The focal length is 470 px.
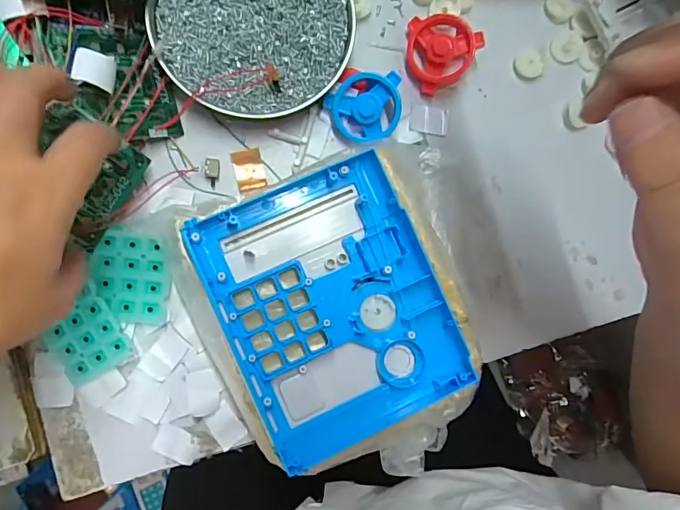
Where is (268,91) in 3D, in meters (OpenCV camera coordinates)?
(-0.050, -0.115, 0.327)

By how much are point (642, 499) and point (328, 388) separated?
0.194 meters

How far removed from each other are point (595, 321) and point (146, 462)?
1.097 ft

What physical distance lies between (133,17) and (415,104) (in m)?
0.203

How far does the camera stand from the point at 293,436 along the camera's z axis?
11.40 inches

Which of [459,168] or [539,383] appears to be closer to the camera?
[459,168]

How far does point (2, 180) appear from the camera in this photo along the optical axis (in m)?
0.198

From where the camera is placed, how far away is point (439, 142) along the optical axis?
350 mm

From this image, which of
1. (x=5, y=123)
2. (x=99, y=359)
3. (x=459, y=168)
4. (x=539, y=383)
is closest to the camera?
(x=5, y=123)

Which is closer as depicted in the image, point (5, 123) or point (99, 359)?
point (5, 123)

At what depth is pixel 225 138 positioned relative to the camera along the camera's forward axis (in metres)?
0.333

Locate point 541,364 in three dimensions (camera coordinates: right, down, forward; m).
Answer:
(0.394, 0.214, 0.928)

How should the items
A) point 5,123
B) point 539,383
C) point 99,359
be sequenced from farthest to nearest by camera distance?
1. point 539,383
2. point 99,359
3. point 5,123

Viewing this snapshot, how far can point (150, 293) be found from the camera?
0.311 meters

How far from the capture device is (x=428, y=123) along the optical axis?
35.3cm

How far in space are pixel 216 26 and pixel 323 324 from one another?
0.219 meters

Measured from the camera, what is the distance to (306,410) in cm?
29.8

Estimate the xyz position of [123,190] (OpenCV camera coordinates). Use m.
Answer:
(-0.139, -0.042, 0.298)

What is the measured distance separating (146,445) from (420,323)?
7.92 inches

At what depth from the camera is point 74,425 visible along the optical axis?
307mm

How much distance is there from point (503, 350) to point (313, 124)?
21.6cm

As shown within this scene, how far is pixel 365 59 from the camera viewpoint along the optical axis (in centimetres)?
34.8
